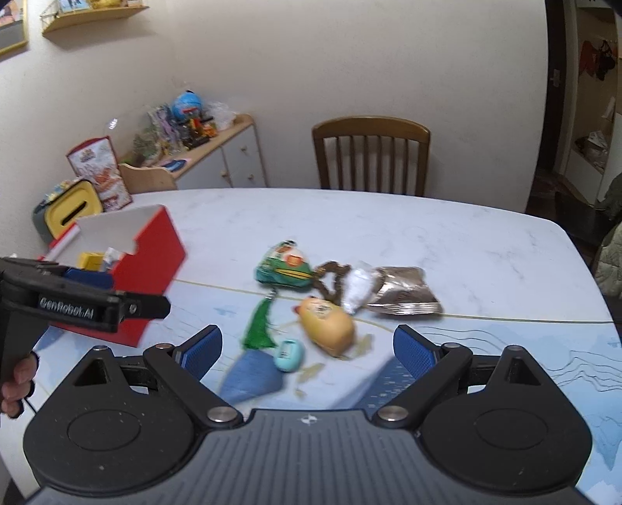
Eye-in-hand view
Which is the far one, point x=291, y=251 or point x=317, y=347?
It's point x=291, y=251.

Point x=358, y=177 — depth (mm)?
1160 mm, roughly.

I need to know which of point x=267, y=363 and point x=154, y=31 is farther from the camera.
My answer is point x=154, y=31.

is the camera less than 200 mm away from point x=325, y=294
Nope.

